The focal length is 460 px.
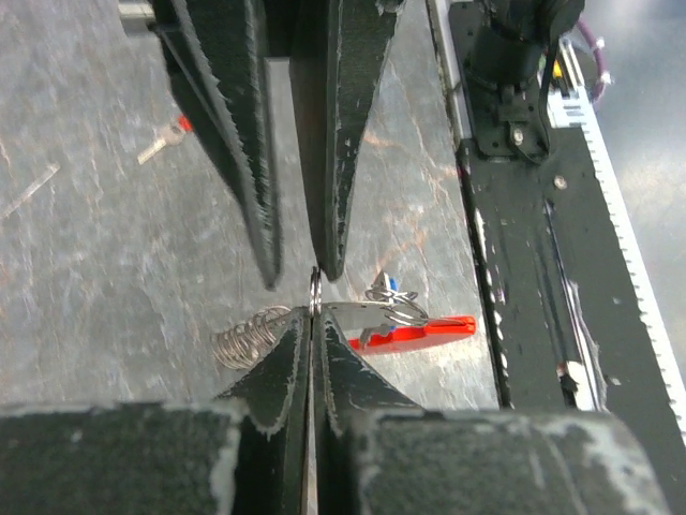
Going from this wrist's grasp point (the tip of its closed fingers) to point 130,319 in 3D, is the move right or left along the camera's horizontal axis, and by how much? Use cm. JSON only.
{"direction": "left", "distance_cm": 15.9}

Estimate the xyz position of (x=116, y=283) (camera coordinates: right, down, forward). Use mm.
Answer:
(-187, 22, 371)

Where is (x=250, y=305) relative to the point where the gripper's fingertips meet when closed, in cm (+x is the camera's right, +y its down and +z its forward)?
(-6.4, 1.9, 21.8)

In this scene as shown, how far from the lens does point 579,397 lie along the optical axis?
0.342m

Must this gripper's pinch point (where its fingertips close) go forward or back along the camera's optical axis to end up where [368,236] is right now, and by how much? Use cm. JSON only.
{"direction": "forward", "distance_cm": 24.4}

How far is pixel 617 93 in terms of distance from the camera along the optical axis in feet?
1.500

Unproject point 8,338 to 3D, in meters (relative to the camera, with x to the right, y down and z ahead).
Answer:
(-0.266, 0.064, 0.351)

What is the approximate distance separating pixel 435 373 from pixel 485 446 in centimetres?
33.0

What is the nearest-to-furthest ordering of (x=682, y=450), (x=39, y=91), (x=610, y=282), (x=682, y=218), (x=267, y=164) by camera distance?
(x=267, y=164)
(x=682, y=450)
(x=610, y=282)
(x=682, y=218)
(x=39, y=91)

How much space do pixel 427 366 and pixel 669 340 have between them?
0.604 feet

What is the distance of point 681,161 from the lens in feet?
1.398

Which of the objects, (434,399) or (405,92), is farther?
(405,92)

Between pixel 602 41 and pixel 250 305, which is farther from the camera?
pixel 602 41

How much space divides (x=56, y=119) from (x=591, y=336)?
1.688 ft

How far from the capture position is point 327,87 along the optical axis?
11.3 centimetres

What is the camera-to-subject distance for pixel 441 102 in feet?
1.486

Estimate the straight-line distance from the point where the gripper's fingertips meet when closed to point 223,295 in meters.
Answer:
0.237

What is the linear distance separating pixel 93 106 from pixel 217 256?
216 mm

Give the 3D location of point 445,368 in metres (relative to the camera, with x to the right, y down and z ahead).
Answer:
(0.076, 0.083, 0.350)

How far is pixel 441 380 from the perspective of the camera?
34.6cm

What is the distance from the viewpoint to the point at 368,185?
414 millimetres

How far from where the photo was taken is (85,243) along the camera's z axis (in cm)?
38.5

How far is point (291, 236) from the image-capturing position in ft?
1.285

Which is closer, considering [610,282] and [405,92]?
[610,282]

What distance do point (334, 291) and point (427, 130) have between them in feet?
0.595

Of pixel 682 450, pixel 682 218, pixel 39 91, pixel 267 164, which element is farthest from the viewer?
pixel 39 91

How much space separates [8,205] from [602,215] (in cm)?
52.1
